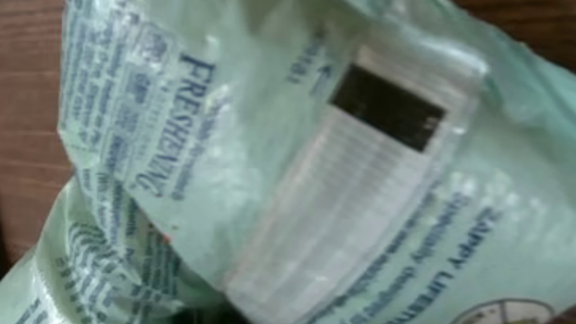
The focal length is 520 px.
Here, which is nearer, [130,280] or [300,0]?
[300,0]

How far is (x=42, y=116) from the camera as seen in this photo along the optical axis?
118 mm

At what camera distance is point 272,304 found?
0.243 ft

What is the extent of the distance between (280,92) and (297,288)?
1.07 inches

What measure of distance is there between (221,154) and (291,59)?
15 mm

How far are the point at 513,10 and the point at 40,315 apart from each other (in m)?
0.10

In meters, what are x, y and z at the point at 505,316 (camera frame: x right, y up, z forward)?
(0.026, -0.019, 0.069)

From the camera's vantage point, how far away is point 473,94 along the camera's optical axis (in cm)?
6.2

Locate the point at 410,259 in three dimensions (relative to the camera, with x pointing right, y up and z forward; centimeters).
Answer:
(1.5, -1.2, 6.6)

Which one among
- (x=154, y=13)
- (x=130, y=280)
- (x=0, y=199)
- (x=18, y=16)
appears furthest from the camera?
(x=0, y=199)

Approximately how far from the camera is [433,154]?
62 millimetres

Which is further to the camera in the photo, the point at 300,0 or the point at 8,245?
the point at 8,245

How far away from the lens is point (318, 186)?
0.07 metres

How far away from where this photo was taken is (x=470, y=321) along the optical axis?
70mm

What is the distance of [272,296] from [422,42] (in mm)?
39

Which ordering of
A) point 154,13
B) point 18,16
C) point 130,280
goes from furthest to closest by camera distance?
point 18,16 > point 130,280 > point 154,13

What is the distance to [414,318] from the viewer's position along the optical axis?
7.0 centimetres

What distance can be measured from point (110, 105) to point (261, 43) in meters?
0.02

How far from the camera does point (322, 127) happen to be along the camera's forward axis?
0.208 ft

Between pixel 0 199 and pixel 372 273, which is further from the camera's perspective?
pixel 0 199

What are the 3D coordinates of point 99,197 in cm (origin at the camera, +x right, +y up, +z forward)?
(-3.0, -0.6, 7.9)

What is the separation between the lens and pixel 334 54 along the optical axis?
6.2 centimetres

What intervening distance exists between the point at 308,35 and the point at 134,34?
2.2 cm
